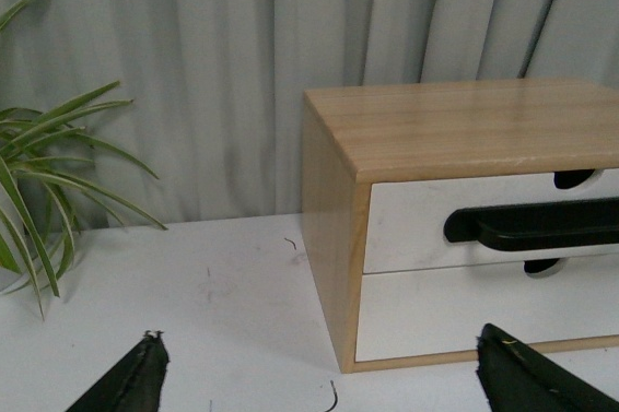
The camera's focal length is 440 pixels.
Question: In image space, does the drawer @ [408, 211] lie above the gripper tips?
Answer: yes

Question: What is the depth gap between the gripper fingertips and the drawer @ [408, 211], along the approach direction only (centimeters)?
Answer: approximately 21.3 centimeters

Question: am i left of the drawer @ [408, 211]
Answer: yes

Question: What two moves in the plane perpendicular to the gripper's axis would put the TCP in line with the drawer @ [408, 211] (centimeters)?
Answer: right by 9.6 centimeters, down by 7.7 centimeters

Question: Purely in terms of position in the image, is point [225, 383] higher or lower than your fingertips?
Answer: lower

